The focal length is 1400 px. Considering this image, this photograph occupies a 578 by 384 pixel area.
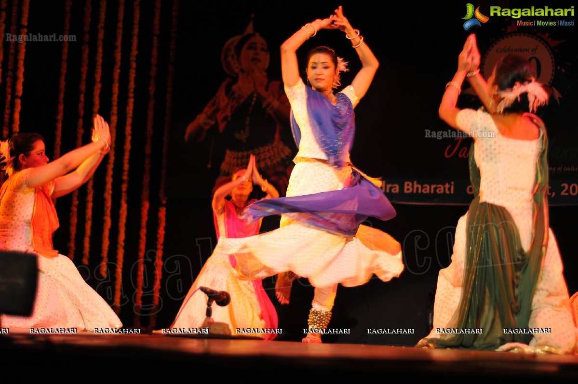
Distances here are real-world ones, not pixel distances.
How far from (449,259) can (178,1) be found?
3048 mm

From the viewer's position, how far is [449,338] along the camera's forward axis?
23.5ft

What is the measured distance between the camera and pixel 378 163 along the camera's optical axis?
32.8ft

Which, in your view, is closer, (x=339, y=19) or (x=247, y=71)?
(x=339, y=19)

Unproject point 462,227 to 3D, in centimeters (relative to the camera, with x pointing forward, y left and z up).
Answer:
(764, -95, -19)

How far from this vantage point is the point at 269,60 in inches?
417

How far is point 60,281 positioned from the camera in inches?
332

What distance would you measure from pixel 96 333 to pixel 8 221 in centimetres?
108

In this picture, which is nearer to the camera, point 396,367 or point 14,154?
point 396,367

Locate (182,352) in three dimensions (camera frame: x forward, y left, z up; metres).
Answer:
(4.81, 0.37, -0.55)

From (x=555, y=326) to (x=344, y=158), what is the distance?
2.22 metres

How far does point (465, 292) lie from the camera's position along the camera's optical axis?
734cm

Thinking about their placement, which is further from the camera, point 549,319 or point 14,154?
point 14,154

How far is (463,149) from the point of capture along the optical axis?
976 centimetres

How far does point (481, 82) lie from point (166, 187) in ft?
11.5

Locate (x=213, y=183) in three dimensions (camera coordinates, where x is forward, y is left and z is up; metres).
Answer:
(10.60, 0.57, 0.07)

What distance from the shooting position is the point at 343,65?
9.83 m

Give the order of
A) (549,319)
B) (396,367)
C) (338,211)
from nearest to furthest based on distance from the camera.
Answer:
(396,367)
(549,319)
(338,211)

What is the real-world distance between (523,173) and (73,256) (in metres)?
4.75

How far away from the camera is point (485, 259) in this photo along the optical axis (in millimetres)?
7348

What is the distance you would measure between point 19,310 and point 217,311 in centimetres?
531

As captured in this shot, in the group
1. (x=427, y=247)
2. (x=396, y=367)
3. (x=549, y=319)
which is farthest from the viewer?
(x=427, y=247)

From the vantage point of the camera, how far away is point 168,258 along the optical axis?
35.8 feet
